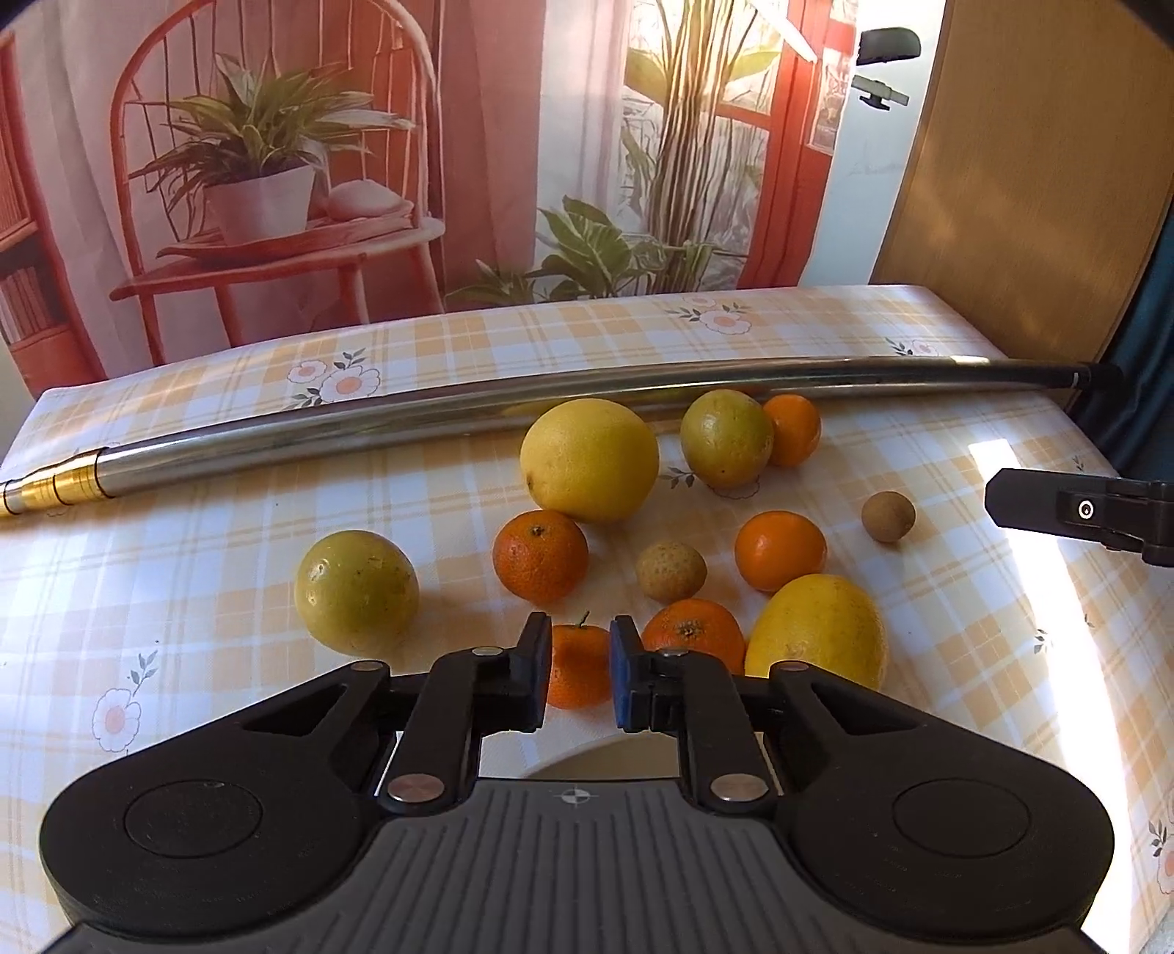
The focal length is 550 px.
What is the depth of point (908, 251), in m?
0.518
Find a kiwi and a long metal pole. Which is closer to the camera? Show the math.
Kiwi: pixel (670, 571), depth ~ 21.1 cm
Long metal pole: pixel (507, 402), depth ~ 27.2 cm
Comparison: 21.1 < 27.2
Answer: kiwi
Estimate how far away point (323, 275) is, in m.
0.599
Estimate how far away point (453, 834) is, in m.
0.052
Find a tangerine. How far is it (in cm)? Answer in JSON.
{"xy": [780, 548], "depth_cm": 21.6}
